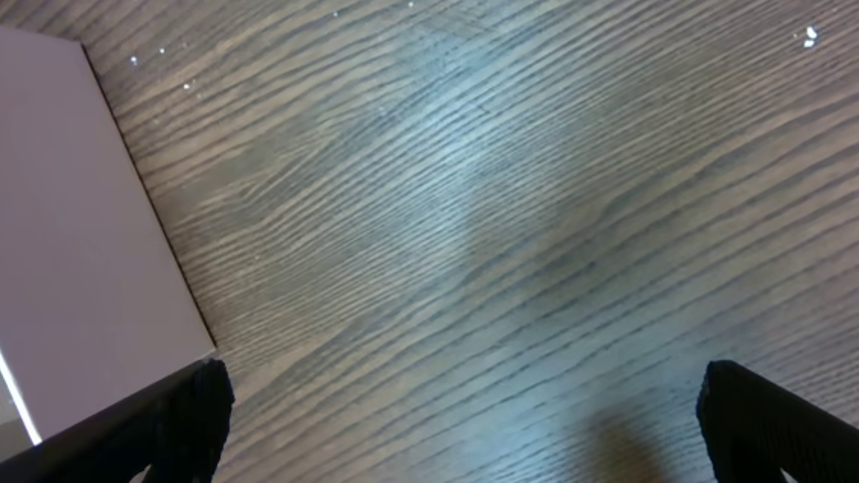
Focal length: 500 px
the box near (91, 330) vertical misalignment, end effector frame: down by 6.5 centimeters
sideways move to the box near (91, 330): left by 15.9 centimeters
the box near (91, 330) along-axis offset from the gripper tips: 9.7 centimeters
